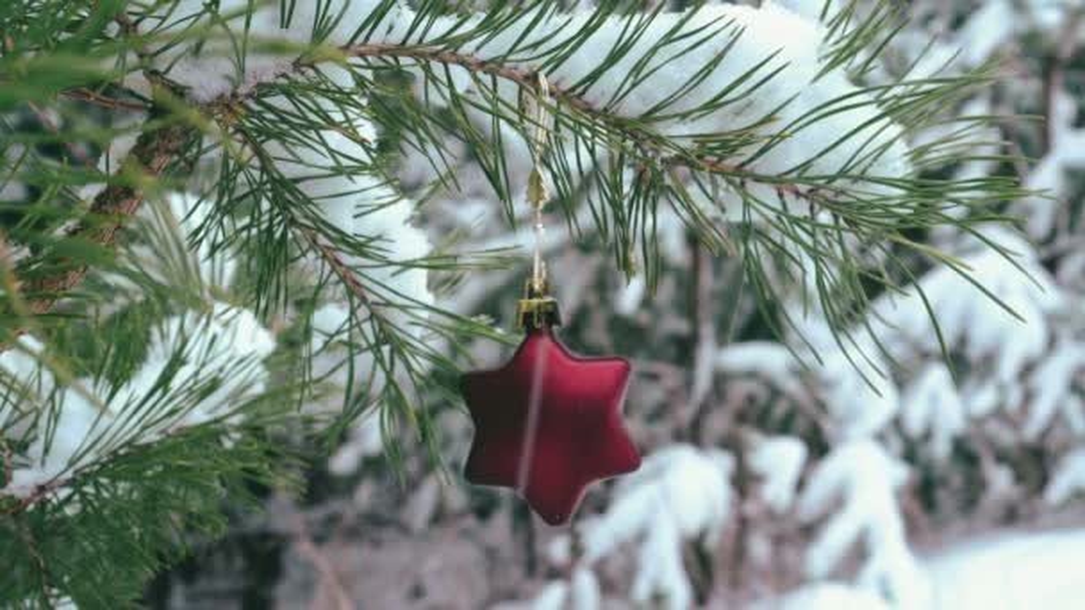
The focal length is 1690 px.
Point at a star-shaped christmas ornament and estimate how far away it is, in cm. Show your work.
Pixel: (548, 420)
Opposite edges: (539, 291), (557, 523)
Size in pixels = √((557 − 539)² + (523 − 291)²) = 233 px
Actual size ≈ 7.6 cm
Depth = focal length × actual size ÷ size in pixels = 1690 × 7.6 ÷ 233 = 55.1 cm
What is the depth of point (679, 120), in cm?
49.8
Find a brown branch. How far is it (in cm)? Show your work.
Pixel: (557, 95)
Opposite edges: (339, 49), (803, 195)
Size in pixels = √((803 − 339)² + (195 − 49)²) = 486 px
Actual size ≈ 14.3 cm
Depth = focal length × actual size ÷ size in pixels = 1690 × 14.3 ÷ 486 = 49.7 cm
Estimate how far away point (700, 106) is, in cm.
49.4
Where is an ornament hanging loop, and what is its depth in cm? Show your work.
Pixel: (538, 198)
Opposite edges: (536, 327), (541, 74)
Size in pixels = √((541 − 536)² + (327 − 74)²) = 253 px
Actual size ≈ 8.4 cm
Depth = focal length × actual size ÷ size in pixels = 1690 × 8.4 ÷ 253 = 56.1 cm
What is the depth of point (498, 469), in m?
0.55
